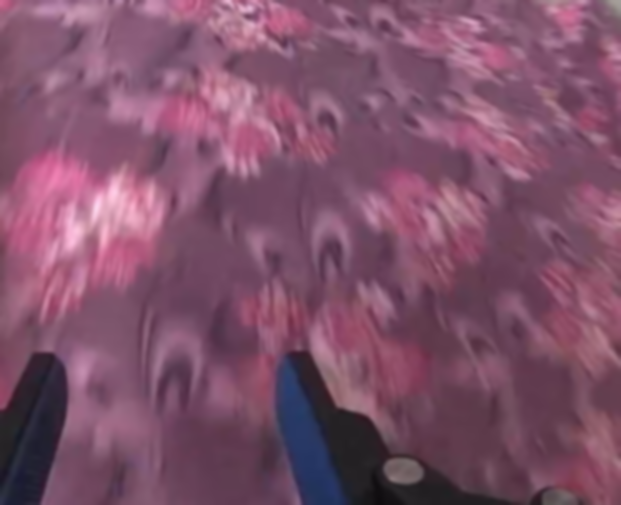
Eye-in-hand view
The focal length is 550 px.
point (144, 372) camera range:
15.2cm.
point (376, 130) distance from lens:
23.2cm.
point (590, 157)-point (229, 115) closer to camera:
Point (229, 115).
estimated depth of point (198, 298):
16.8cm.
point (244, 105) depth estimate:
20.7cm.
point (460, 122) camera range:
25.9cm.
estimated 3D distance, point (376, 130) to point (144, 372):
14.1cm.
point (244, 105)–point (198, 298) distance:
8.1cm.
